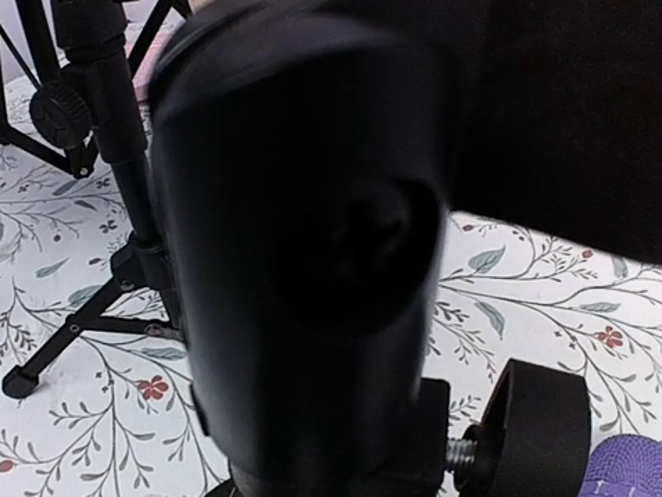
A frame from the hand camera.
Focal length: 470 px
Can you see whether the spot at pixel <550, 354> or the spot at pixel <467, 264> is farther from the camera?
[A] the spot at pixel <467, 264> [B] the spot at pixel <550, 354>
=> A
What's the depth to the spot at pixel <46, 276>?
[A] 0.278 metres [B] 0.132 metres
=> A
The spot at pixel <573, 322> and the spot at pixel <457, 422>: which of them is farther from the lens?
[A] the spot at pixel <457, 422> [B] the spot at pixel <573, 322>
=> B
